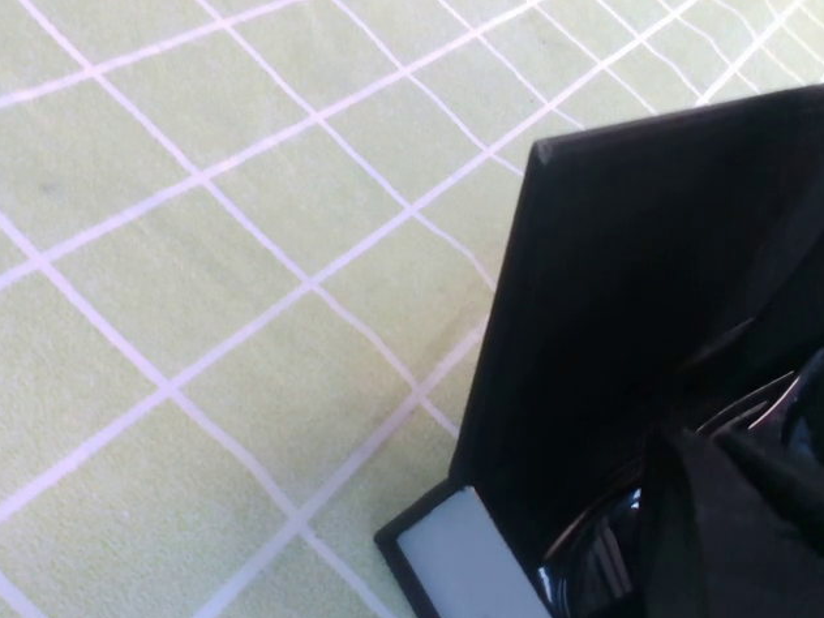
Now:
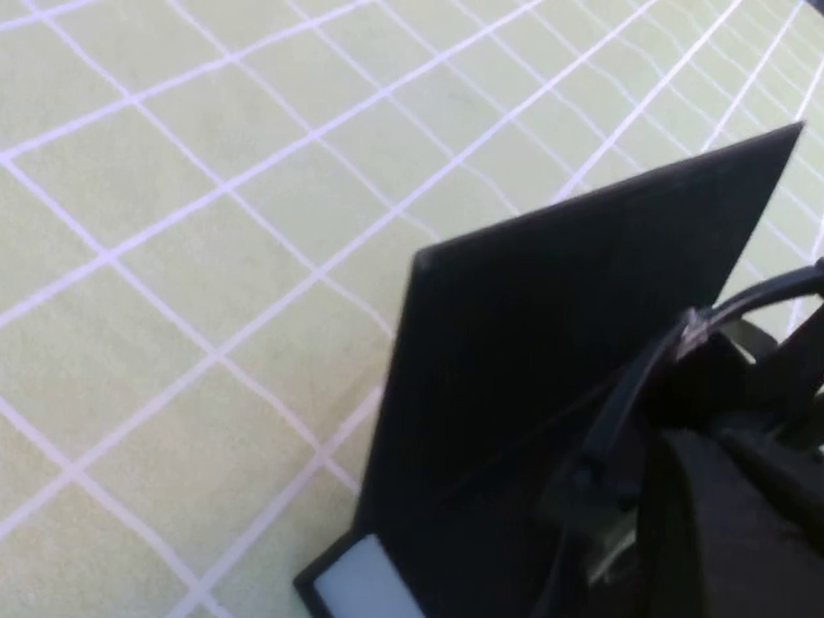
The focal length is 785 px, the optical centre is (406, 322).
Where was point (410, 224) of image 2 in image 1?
[503, 167]
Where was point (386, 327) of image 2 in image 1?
[481, 269]
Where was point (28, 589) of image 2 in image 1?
[122, 506]
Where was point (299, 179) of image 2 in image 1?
[390, 114]
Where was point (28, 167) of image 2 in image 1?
[119, 83]
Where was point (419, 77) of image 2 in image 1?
[509, 21]
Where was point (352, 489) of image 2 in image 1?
[451, 432]
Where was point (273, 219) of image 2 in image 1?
[365, 152]
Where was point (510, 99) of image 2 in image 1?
[602, 49]
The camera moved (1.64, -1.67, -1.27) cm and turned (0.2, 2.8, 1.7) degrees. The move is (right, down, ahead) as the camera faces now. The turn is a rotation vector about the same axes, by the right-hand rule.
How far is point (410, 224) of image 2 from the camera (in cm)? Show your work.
Same point in image 1: (503, 167)
Lens distortion: small
Without the rotation = (503, 167) rotated by (-0.2, -2.8, -1.7) degrees = (460, 168)
Disparity in y = 168 - 224 = -56 px
Pixels from centre = 168 - 322 = -154 px
Depth = (focal length · move down - pixels from centre · move ahead) / disparity = (785 · (-1.67) - (-154) · (-1.27)) / (-56) = (-1310.95 - 195.58) / (-56) = -1506.53 / (-56) = 26.9 cm
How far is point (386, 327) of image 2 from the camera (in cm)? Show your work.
Same point in image 1: (481, 269)
Lens distortion: small
Without the rotation = (481, 269) rotated by (-0.2, -2.8, -1.7) degrees = (441, 270)
Disparity in y = 270 - 327 = -57 px
Pixels from centre = 270 - 322 = -52 px
Depth = (focal length · move down - pixels from centre · move ahead) / disparity = (785 · (-1.67) - (-52) · (-1.27)) / (-57) = (-1310.95 - 66.04) / (-57) = -1376.99 / (-57) = 24.2 cm
